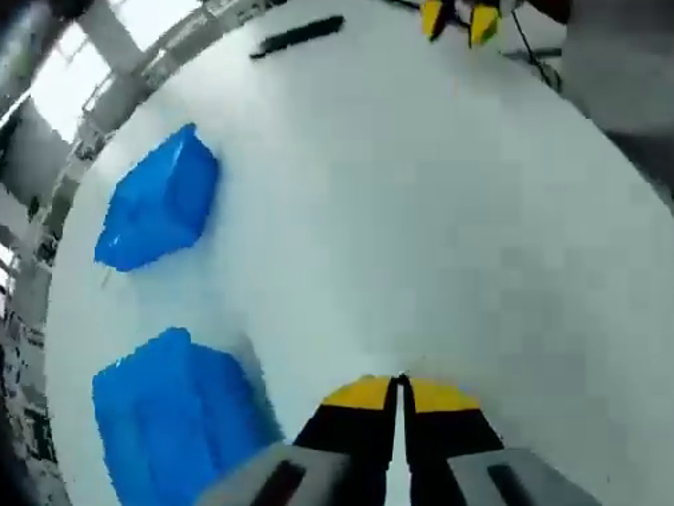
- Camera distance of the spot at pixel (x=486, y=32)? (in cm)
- 15.2 centimetres
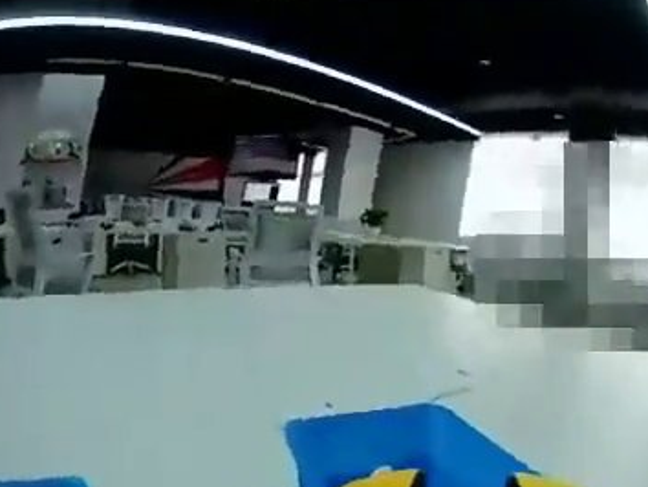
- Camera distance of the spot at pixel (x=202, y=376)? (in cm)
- 40.9 centimetres
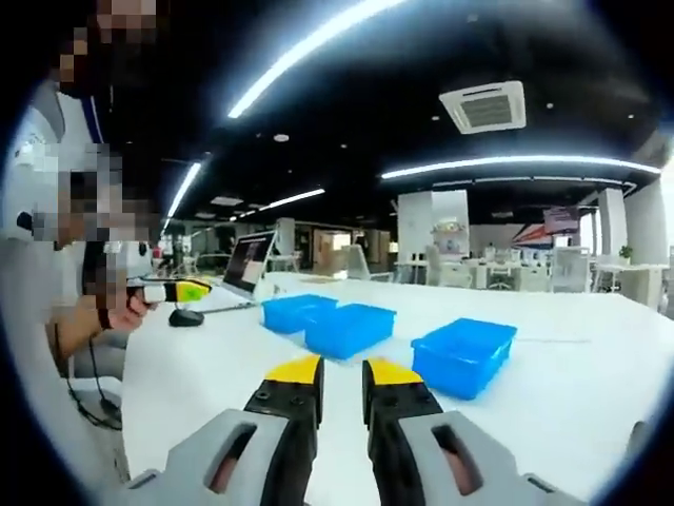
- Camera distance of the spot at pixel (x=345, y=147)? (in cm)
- 327.0 centimetres
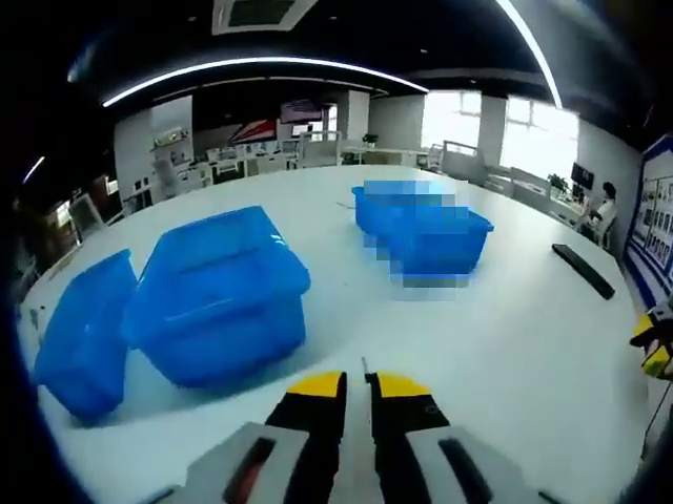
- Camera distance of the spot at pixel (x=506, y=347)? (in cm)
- 13.9 centimetres
